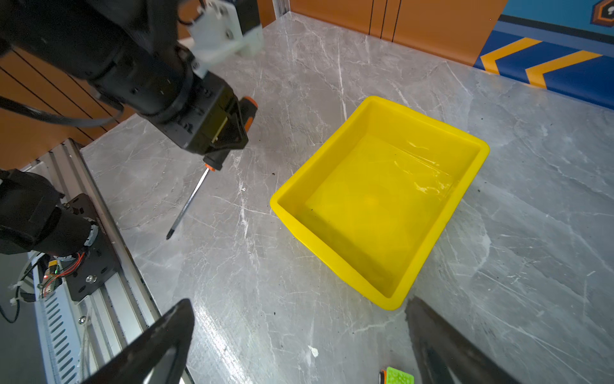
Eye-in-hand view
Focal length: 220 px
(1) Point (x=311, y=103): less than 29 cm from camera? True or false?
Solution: false
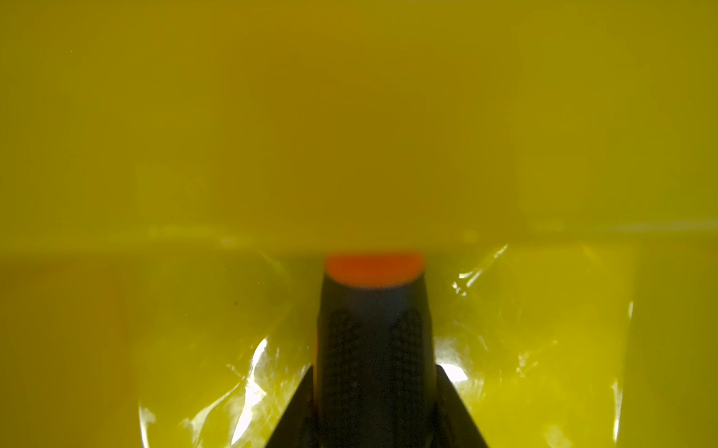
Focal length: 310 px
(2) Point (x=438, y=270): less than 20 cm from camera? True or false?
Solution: true
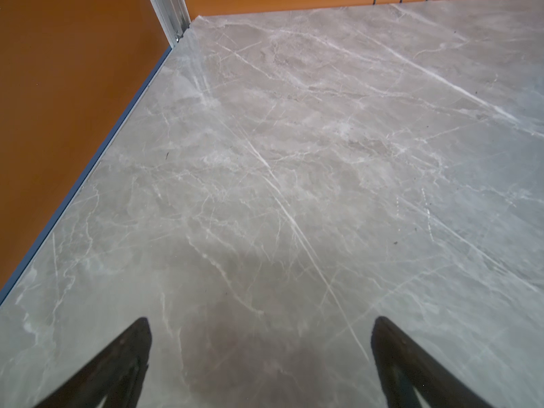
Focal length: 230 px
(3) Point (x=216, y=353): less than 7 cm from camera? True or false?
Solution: false
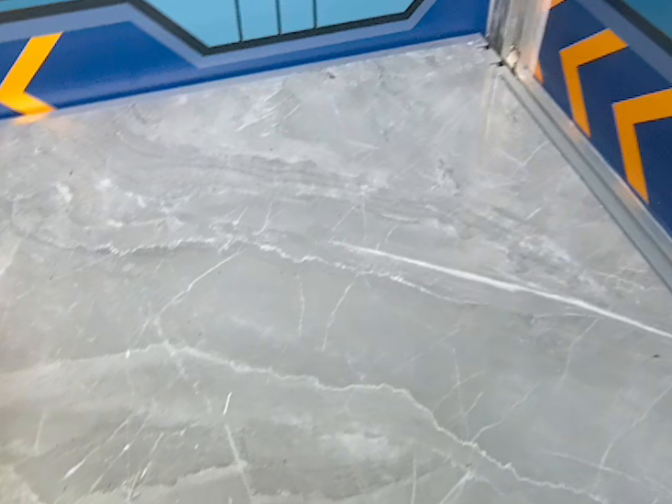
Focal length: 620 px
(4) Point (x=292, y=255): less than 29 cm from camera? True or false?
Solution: false
